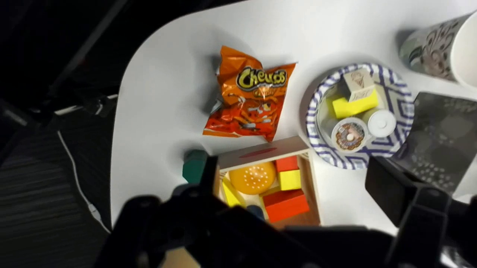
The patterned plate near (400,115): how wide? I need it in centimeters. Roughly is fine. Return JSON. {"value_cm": 16}
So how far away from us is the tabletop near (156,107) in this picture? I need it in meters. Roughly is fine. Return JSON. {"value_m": 0.39}
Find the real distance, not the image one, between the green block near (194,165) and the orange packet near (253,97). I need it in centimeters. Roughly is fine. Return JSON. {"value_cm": 13}
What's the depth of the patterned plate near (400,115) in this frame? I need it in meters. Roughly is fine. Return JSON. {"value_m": 0.40}
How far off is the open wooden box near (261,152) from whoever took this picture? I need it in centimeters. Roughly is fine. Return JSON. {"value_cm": 39}
